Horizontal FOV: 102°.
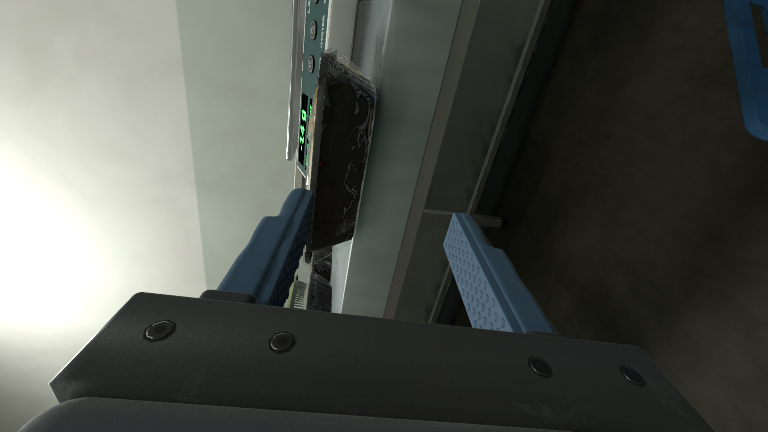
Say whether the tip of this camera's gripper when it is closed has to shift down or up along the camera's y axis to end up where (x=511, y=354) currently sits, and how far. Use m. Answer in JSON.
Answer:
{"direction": "down", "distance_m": 0.027}

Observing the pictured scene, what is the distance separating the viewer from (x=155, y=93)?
110.6 centimetres

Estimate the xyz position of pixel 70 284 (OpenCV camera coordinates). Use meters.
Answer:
(-1.454, 0.318, 1.437)

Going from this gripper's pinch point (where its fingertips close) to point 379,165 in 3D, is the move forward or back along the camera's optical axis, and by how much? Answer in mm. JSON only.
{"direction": "forward", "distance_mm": 72}

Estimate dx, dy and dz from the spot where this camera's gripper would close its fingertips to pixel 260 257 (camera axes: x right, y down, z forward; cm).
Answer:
(-3.7, 1.1, -5.9)

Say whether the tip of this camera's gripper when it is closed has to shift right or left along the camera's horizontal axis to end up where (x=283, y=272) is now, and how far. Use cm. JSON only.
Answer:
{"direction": "left", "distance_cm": 3.0}

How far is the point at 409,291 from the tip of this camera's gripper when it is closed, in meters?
1.635

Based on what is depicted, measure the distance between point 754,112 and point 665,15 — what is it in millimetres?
630

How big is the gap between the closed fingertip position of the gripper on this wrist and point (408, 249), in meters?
0.214

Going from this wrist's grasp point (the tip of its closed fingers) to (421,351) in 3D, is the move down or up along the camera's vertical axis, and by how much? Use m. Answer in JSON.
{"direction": "down", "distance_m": 0.025}

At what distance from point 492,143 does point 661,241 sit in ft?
2.080

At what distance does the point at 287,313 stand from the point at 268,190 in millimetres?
1367

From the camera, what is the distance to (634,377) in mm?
64

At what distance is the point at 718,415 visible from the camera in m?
0.631

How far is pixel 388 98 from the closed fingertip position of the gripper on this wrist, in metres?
0.093

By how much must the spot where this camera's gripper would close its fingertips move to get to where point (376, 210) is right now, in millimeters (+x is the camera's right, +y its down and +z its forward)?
(-5, -6, 89)

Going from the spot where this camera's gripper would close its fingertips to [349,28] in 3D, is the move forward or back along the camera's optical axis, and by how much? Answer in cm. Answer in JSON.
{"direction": "forward", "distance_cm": 18.6}

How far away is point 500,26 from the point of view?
3.745 feet

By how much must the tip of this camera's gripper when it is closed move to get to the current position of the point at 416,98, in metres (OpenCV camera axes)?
(0.022, -0.079, 0.052)

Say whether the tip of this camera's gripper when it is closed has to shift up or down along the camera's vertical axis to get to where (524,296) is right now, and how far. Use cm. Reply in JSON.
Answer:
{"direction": "down", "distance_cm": 2.5}
